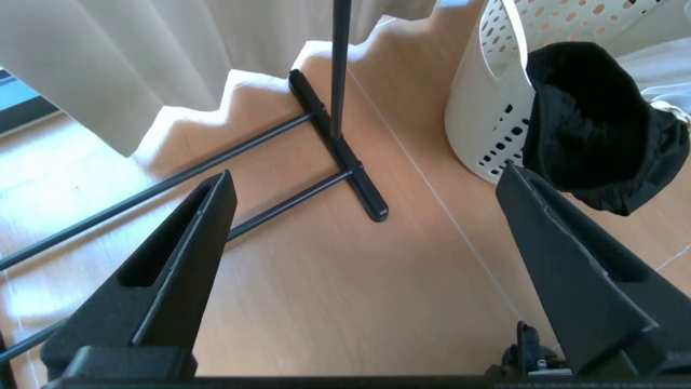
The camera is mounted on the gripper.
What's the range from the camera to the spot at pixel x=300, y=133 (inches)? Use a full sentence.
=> The image puts the spot at pixel x=300, y=133 at a depth of 32.2 inches.
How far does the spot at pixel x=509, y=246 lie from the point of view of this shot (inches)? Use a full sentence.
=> The range from the camera to the spot at pixel x=509, y=246 is 29.4 inches.
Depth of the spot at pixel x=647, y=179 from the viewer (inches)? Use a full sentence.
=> The estimated depth of the spot at pixel x=647, y=179 from the camera is 17.5 inches.
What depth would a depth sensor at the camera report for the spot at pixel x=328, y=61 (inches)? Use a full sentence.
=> The spot at pixel x=328, y=61 appears at a camera distance of 34.2 inches.
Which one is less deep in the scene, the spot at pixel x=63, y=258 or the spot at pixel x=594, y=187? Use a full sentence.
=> Looking at the spot at pixel x=63, y=258 and the spot at pixel x=594, y=187, what sits nearer the lens is the spot at pixel x=594, y=187.
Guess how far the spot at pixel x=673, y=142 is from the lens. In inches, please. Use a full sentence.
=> The image puts the spot at pixel x=673, y=142 at a depth of 17.6 inches.
